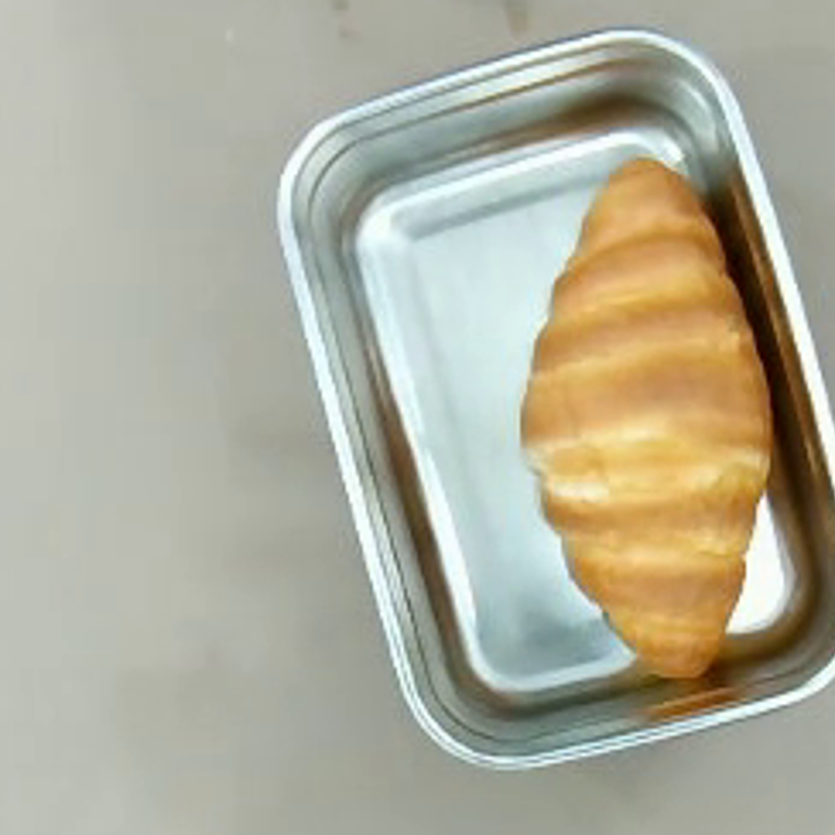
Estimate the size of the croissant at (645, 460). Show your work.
Actual span ≈ 14.5 cm
Edges: (645, 162), (645, 665)
Span in pixels = 665 − 162 = 503 px
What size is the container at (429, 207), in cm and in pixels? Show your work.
Actual span ≈ 19.0 cm
Edges: (484, 66), (667, 737)
Span in pixels = √((667 − 484)² + (737 − 66)²) = 696 px
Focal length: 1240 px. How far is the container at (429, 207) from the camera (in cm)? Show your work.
Depth = focal length × actual span / span in pixels = 1240 × 19.0 / 696 = 33.9 cm
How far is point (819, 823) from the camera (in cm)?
36.4
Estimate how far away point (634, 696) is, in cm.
35.9
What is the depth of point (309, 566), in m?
0.394
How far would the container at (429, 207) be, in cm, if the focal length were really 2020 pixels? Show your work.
Depth = focal length × actual span / span in pixels = 2020 × 19.0 / 696 = 55.1 cm
